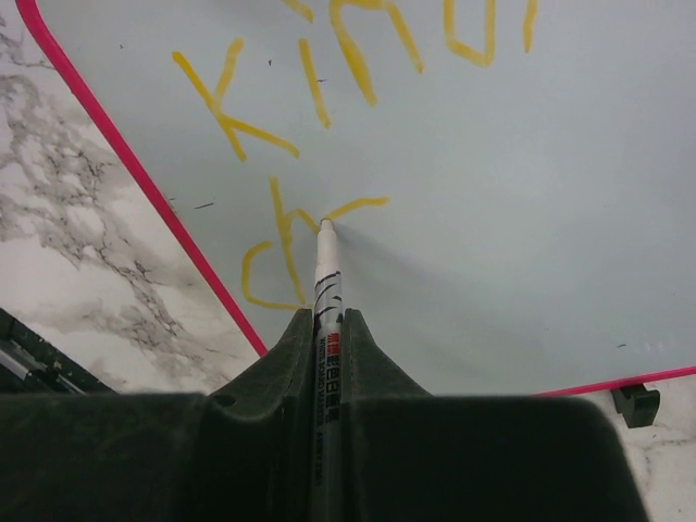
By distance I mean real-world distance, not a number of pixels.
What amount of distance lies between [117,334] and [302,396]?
0.32 metres

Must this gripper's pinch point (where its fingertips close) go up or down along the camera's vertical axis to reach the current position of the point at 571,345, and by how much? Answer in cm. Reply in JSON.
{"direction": "down", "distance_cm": 2.3}

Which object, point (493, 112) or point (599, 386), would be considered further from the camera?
point (599, 386)

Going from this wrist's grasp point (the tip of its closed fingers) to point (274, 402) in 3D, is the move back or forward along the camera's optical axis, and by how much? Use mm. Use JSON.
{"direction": "back", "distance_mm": 74}

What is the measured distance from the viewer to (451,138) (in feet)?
0.52

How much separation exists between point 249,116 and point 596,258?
6.24 inches

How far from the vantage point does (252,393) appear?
8.1 cm

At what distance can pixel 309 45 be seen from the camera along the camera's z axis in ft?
0.46

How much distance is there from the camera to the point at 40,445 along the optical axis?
0.03m

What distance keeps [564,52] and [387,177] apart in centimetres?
7.3

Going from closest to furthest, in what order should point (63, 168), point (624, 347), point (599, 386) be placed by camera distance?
point (624, 347) → point (599, 386) → point (63, 168)

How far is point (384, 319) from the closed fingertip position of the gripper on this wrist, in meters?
0.07

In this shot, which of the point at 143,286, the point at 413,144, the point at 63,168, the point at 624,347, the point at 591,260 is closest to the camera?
the point at 413,144

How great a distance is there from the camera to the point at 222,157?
16.6cm

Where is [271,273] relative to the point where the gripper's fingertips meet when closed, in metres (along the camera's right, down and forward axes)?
(-0.031, -0.015, 0.051)

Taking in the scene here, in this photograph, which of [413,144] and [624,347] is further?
[624,347]

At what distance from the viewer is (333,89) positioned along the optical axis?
14.9 cm

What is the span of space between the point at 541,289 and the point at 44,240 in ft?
1.31

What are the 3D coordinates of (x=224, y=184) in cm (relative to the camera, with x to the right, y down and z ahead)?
(-5.1, -3.2, 17.3)

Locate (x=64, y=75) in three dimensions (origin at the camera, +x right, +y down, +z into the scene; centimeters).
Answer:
(-10.0, -6.6, 14.8)

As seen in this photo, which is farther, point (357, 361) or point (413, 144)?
point (413, 144)

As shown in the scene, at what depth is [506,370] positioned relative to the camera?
0.776 feet

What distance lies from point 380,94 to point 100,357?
330 millimetres

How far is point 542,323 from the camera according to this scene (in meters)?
0.21

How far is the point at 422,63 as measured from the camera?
5.65 inches

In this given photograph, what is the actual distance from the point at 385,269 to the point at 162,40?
12.3 cm

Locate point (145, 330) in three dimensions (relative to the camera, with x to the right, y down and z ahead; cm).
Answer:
(-16.7, 5.4, 34.4)
